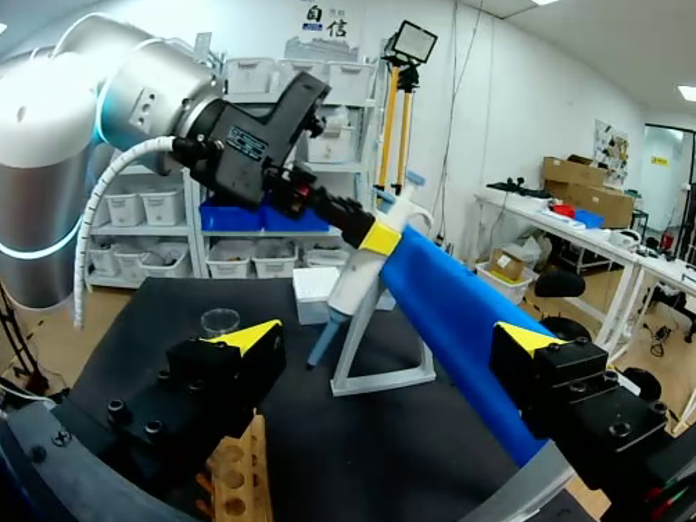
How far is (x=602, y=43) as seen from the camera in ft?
5.043

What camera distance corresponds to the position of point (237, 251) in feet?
6.754

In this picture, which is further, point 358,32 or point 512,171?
point 512,171

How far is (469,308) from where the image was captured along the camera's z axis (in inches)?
7.19

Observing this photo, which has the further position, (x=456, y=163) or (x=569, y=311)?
(x=456, y=163)

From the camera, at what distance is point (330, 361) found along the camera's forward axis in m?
0.484

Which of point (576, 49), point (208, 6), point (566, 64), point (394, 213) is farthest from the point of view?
point (566, 64)

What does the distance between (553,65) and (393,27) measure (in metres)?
2.049

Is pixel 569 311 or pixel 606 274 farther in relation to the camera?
pixel 606 274

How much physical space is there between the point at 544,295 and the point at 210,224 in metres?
1.945

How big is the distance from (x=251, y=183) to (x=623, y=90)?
545.5 centimetres

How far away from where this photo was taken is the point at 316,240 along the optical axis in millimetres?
2355

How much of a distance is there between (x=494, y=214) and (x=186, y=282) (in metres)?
2.737

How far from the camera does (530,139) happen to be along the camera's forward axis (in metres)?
2.489

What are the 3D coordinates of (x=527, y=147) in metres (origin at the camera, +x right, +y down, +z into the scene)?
(1.899, -1.177, 2.520)

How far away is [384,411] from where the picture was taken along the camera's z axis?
1.260ft

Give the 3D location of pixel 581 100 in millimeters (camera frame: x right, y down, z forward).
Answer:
(2914, -1963, 2387)

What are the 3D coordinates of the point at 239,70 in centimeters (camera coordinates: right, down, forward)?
(-69.9, -109.2, 139.0)

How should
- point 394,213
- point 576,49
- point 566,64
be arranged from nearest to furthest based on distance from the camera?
point 394,213 → point 576,49 → point 566,64

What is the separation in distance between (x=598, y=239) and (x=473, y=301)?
5.629 ft

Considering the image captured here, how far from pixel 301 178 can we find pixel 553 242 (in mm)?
3305

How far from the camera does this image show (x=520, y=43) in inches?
80.06

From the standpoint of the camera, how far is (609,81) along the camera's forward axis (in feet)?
7.609
